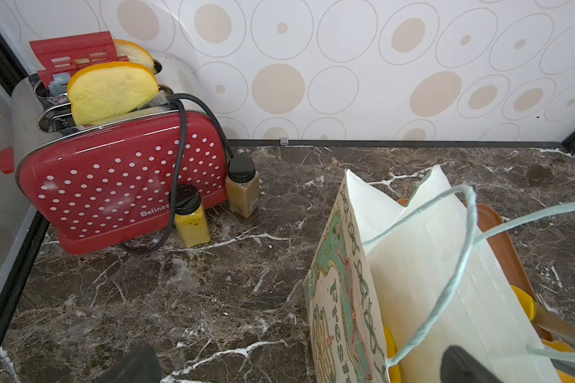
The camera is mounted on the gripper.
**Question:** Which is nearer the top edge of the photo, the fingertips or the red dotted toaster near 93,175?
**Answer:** The red dotted toaster near 93,175

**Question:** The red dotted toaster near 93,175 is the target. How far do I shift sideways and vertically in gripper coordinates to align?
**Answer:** Left by 247 mm / down by 49 mm

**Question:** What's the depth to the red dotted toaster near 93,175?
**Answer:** 354 mm

